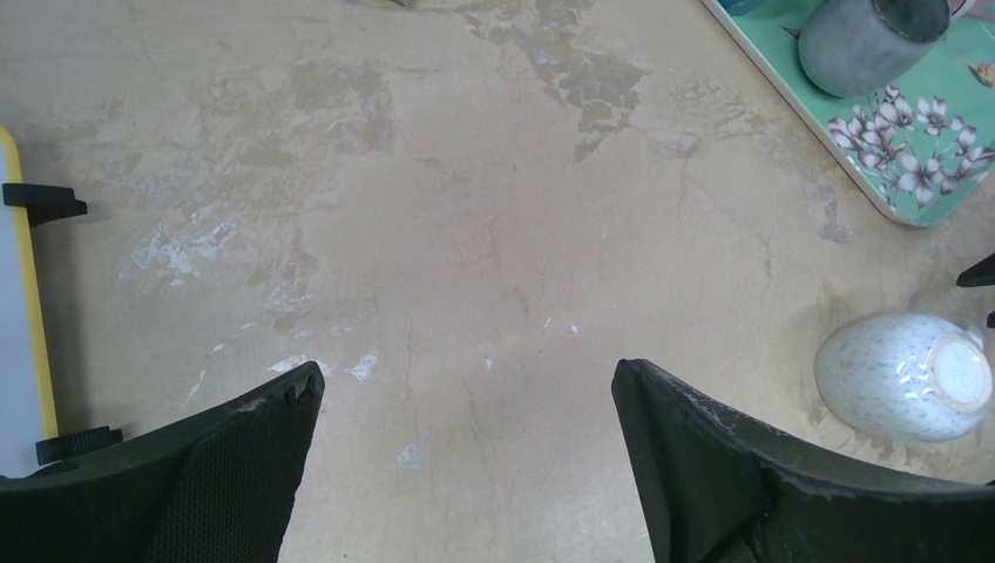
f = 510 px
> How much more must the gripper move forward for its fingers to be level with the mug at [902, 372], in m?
0.108 metres
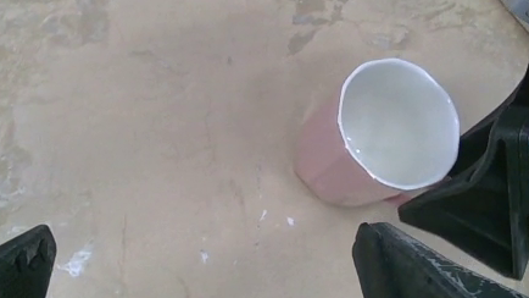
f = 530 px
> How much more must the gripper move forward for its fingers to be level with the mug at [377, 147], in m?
0.166 metres
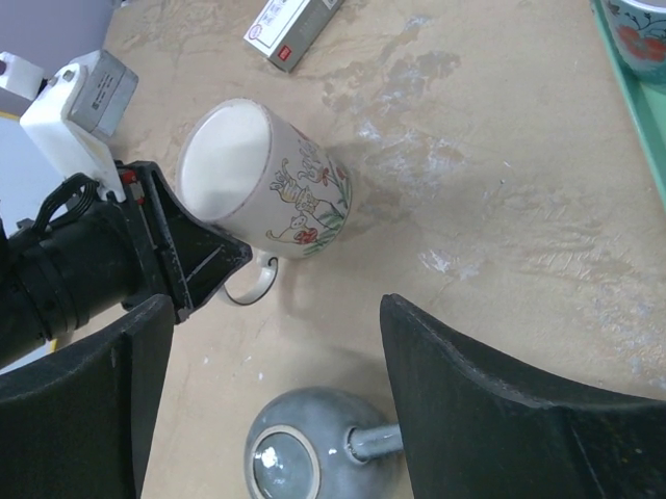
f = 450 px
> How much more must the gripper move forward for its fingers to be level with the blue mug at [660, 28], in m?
0.119 metres
